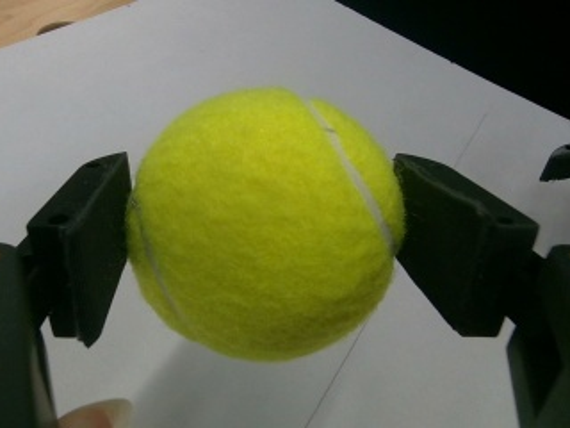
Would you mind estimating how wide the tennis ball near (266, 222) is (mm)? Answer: I'd say 64 millimeters.
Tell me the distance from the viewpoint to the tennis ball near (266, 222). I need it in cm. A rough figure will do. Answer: I'd say 8 centimeters.
